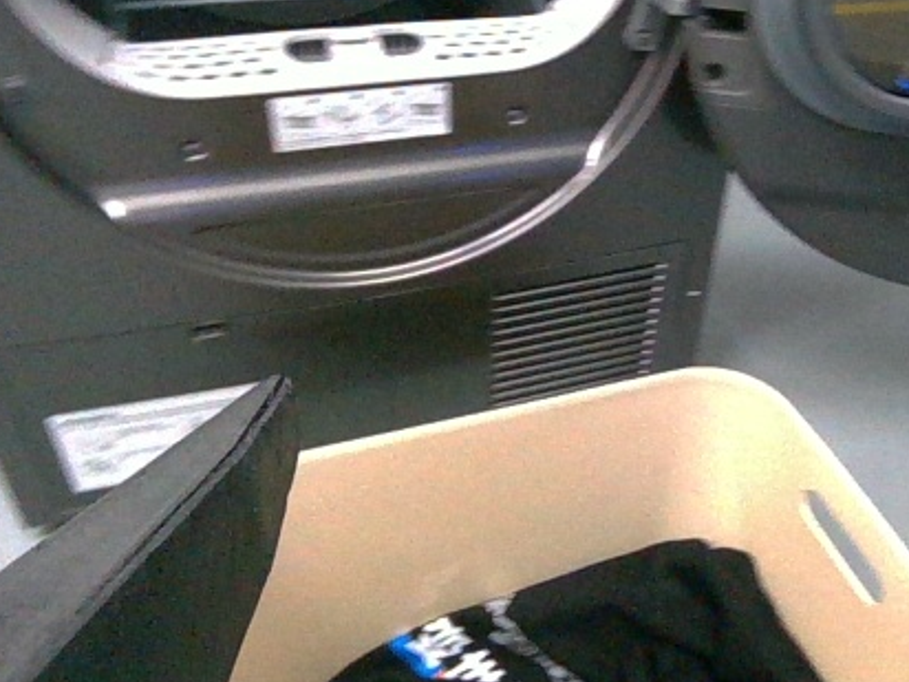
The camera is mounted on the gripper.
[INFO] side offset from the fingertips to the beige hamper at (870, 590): right by 15 cm
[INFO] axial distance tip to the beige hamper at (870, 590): 24 cm
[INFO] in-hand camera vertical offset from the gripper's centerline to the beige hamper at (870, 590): down by 33 cm
